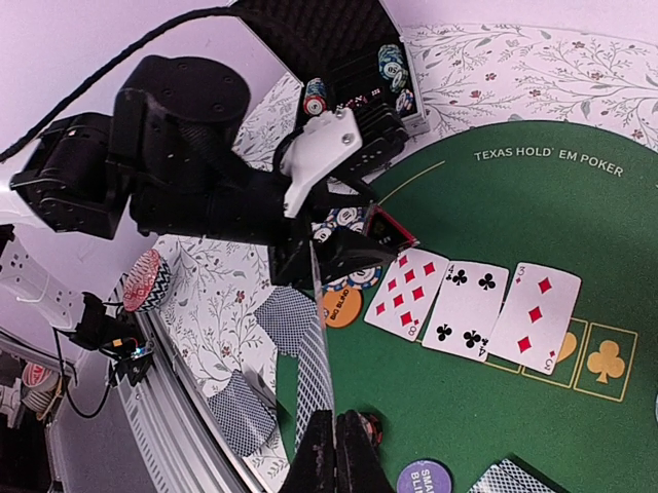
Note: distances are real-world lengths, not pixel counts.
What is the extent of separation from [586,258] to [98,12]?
86.0 centimetres

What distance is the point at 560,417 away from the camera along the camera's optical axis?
0.663 ft

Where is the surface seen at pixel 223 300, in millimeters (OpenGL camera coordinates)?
(-151, -79, -475)

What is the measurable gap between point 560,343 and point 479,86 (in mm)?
338

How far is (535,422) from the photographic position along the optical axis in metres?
0.212

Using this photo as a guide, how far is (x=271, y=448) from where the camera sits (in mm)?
324

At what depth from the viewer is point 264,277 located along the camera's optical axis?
451 mm

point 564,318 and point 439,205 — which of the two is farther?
point 439,205

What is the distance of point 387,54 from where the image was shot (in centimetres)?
47.6

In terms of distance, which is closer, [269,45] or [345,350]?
[345,350]

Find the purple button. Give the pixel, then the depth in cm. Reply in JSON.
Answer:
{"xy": [424, 479], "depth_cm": 23.1}

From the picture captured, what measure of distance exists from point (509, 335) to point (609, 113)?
10.77 inches

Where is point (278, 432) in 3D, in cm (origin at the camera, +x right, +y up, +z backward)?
(-5.5, -19.8, -32.9)

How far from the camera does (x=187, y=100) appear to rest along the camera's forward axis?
15.2cm

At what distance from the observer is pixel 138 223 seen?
218 millimetres

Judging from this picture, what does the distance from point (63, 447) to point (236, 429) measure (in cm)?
66.2

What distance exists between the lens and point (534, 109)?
0.342 meters

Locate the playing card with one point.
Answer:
(316, 350)

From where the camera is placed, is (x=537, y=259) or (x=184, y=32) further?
(x=184, y=32)
